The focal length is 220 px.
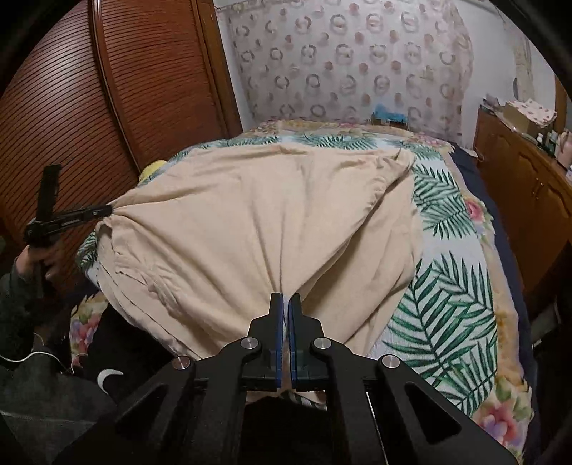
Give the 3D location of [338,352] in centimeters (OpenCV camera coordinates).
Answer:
(2.0, 4.0, 7.4)

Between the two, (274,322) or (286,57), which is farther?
(286,57)

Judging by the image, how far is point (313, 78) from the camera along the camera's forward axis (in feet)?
5.386

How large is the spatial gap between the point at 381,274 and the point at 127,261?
30.9 cm

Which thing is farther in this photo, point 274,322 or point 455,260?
point 455,260

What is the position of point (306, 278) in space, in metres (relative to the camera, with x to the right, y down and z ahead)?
(0.015, 0.023, 0.147)

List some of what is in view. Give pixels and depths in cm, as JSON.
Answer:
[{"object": "palm-leaf bedspread", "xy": [454, 322], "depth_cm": 14.7}]

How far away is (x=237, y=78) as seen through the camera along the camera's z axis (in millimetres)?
1833

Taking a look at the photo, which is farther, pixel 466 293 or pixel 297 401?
pixel 466 293

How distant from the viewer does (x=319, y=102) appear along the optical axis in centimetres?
180.3

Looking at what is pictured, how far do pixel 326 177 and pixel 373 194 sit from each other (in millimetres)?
70

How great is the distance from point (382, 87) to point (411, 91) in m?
0.277

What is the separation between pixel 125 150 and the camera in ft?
2.550

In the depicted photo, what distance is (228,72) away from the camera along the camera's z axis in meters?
1.729

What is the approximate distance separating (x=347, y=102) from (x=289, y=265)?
214.3 cm

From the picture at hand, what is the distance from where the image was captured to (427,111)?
140.5cm

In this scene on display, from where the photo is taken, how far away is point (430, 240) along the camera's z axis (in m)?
0.216

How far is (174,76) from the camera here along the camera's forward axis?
2.737 feet
